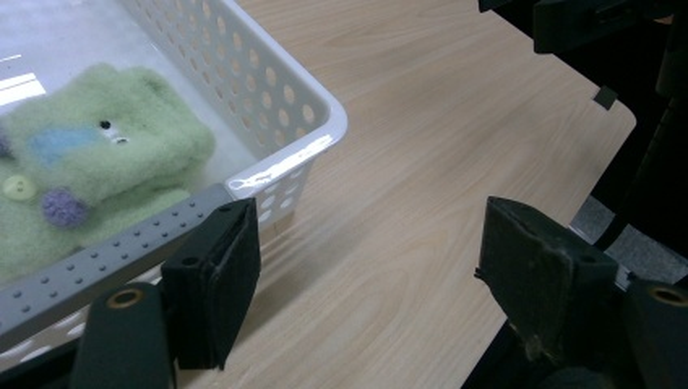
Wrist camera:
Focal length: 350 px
the spot at <372, 206> depth (from camera) (centimeters) ... 23.7
the spot at <382, 64> depth value (centimeters) ... 33.1
the spot at <559, 101> depth value (centimeters) ... 38.1
